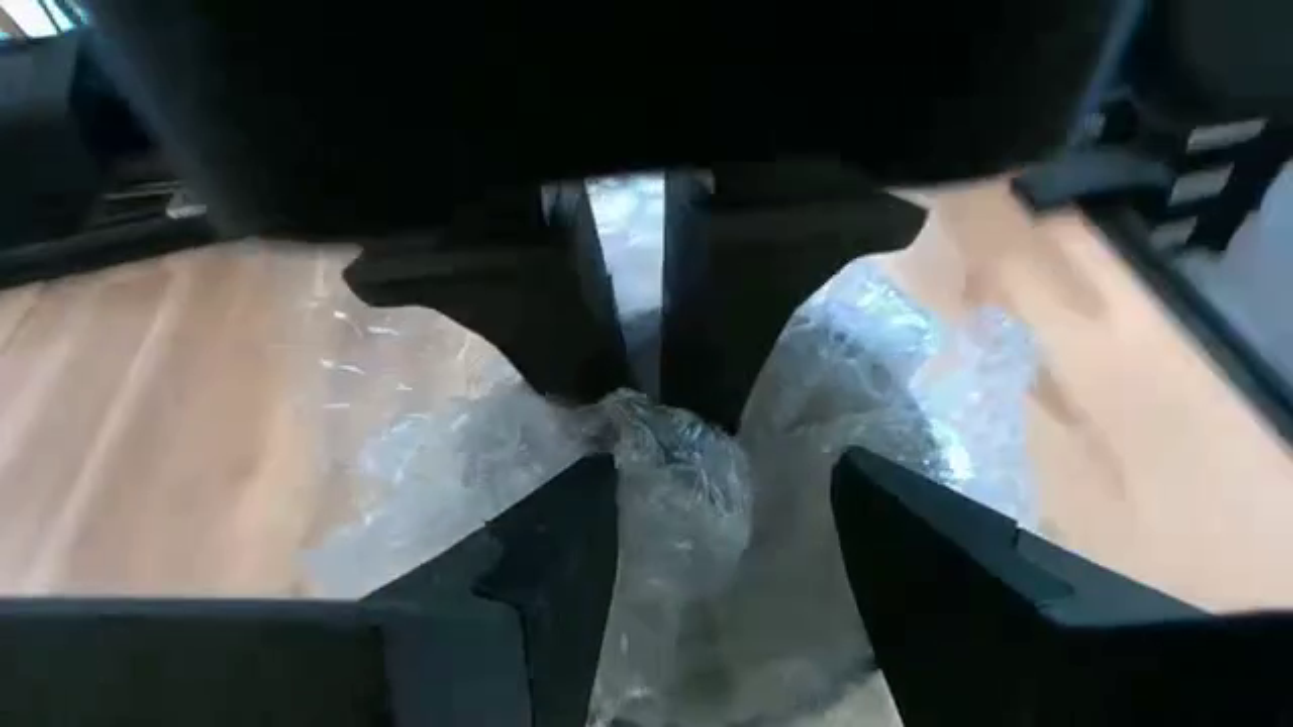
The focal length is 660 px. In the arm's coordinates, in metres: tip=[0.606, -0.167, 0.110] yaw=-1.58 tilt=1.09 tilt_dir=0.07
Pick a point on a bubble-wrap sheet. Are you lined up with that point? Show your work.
Bubble-wrap sheet: at (708, 503)
Spot straight below the gripper: (744, 673)
Error right in the picture ≈ -0.001 m
Error up in the picture ≈ 0.002 m
Picture right, in the arm's axes = (cos(yaw), sin(yaw)) = (cos(-1.58), sin(-1.58)) = (-0.009, -1.000)
Picture up, in the arm's axes = (-sin(yaw), cos(yaw)) = (1.000, -0.009)
Move = error right * picture right + error up * picture up = -0.001 * (-0.009, -1.000) + 0.002 * (1.000, -0.009) = (0.002, 0.001) m
Target = tip + move = (0.606, -0.167) + (0.002, 0.001) = (0.608, -0.166) m
Distance to move = sqrt(0.002^2 + 0.001^2) = 0.002 m
Lined up (within 0.02 m)? 0.002 < 0.02, so yes
